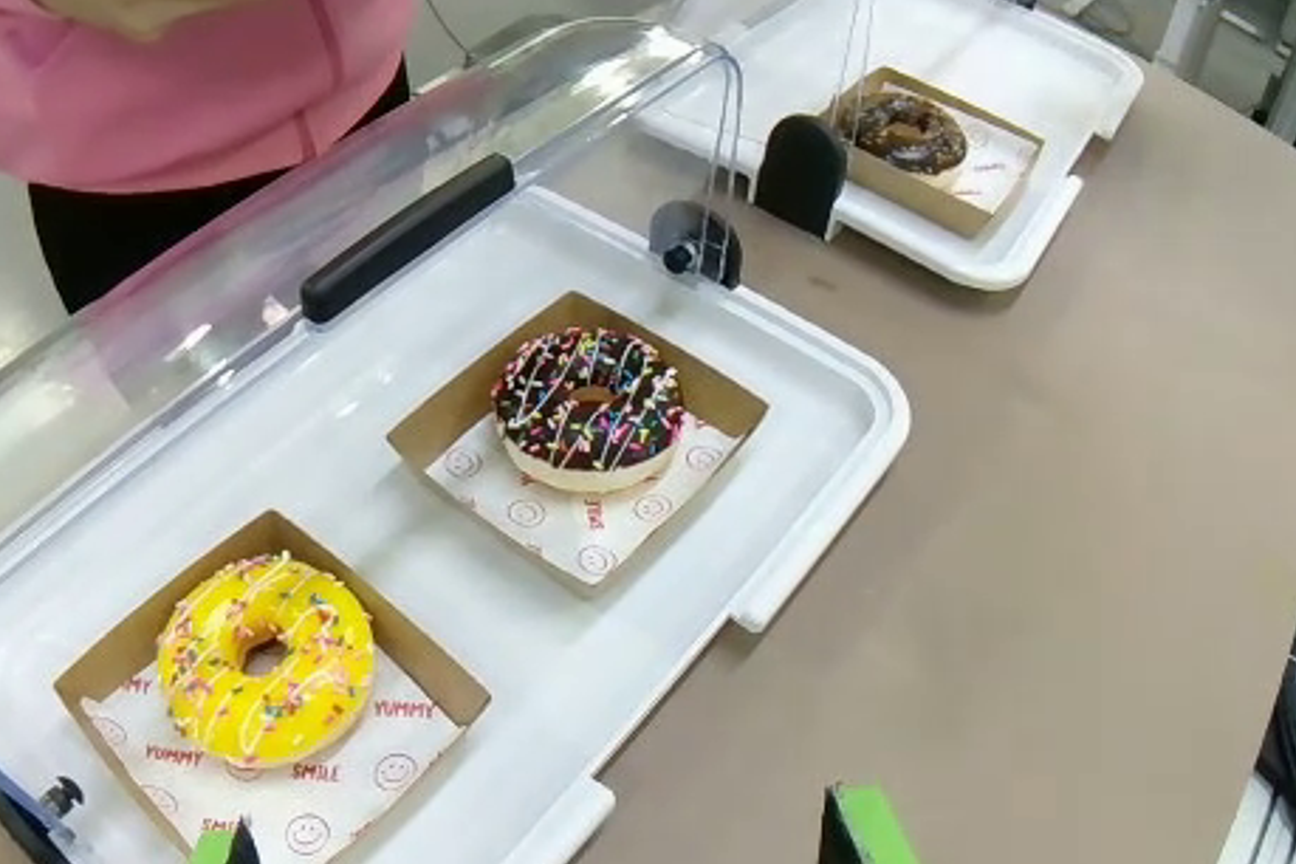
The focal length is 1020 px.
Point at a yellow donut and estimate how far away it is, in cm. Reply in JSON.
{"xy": [292, 712], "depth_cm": 40.0}
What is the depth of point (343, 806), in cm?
40.8
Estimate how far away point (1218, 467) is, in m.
0.519
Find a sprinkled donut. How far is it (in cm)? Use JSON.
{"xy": [585, 402], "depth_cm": 48.5}
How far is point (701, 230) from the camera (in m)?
0.531
